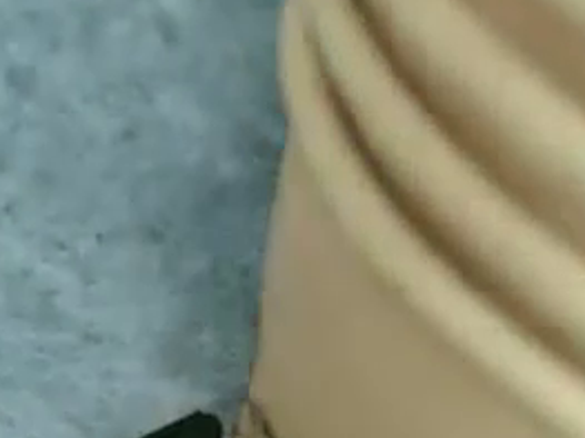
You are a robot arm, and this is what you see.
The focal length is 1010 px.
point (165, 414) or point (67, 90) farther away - Point (165, 414).
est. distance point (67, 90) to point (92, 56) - 6 mm.
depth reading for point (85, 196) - 128 mm.
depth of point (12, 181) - 129 mm.
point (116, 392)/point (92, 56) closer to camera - Point (92, 56).
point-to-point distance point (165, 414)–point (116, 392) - 8 mm.
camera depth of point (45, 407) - 148 mm.
